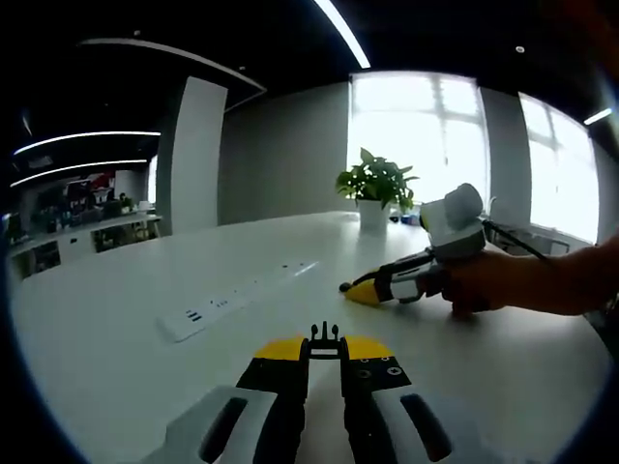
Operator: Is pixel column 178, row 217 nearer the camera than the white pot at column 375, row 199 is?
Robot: no
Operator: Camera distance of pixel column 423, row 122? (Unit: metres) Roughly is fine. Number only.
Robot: 1.79
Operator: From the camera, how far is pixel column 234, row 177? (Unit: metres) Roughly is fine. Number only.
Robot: 2.82
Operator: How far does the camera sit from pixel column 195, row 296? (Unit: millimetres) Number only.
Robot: 234
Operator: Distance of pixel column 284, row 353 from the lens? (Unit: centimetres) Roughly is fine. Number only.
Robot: 9
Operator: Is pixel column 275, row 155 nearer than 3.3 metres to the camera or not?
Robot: yes
